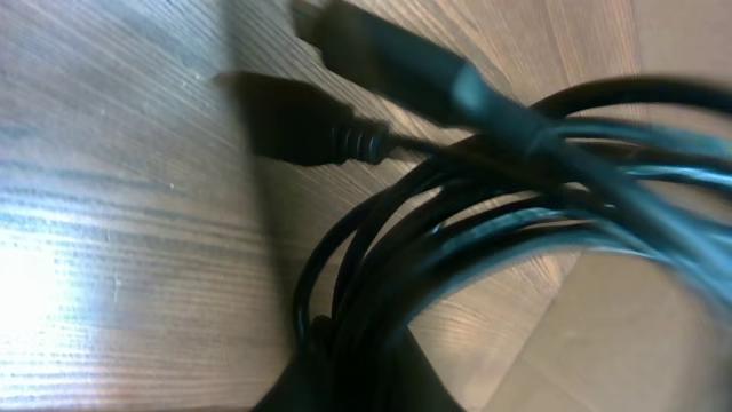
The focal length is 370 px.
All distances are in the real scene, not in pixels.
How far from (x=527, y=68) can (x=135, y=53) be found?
1.422ft

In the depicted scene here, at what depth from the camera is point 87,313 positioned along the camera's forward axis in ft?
0.886

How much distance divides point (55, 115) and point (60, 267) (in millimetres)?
103

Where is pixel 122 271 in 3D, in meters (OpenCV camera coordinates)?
(-0.182, 0.049, 0.274)

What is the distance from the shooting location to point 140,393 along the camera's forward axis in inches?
12.67

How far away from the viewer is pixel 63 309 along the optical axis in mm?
260

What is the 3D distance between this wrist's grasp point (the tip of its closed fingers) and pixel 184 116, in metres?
0.228

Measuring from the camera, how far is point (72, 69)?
0.214 meters

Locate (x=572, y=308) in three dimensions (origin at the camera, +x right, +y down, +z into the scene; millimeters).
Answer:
(478, 237, 859)

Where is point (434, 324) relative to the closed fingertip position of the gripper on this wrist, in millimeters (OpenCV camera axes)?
(106, 152, 490)

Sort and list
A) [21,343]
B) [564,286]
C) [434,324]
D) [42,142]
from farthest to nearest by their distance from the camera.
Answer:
[564,286] → [434,324] → [21,343] → [42,142]

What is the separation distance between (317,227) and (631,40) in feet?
2.039

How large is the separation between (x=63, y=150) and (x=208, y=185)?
91mm

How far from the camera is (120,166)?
0.810 feet

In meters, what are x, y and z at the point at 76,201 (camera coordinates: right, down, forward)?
(-0.190, -0.003, 0.240)

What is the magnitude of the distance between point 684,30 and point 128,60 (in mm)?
739

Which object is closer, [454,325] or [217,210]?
[217,210]

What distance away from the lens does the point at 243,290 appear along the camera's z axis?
0.345 metres

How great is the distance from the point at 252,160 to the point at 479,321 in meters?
0.545

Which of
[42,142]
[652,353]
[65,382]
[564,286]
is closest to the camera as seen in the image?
[42,142]

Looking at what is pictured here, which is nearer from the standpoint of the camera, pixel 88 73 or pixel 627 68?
pixel 88 73

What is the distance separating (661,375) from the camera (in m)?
0.723

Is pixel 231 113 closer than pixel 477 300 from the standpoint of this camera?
Yes

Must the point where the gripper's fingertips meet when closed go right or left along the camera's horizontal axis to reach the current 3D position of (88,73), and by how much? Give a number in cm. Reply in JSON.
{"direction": "left", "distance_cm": 16.4}

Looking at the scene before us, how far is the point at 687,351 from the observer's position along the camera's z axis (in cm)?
71.3

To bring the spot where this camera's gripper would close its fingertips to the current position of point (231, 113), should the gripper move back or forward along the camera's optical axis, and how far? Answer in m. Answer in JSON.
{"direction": "forward", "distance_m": 0.182}

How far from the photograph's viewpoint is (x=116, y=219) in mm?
258
